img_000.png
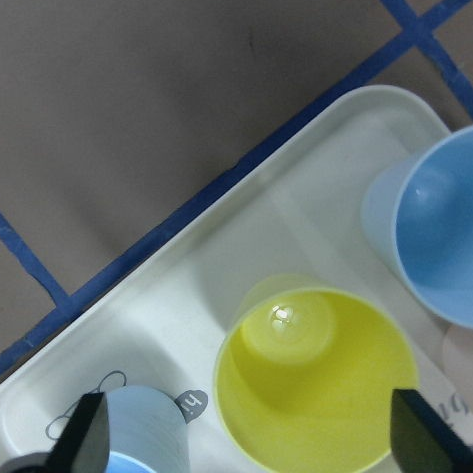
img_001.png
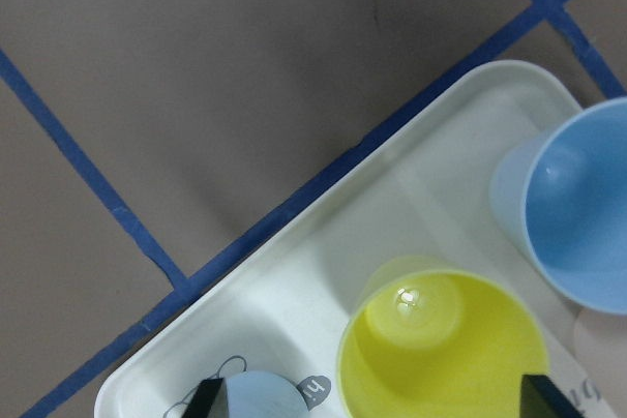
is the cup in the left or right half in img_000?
Right
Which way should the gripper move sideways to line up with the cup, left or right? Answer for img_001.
Right
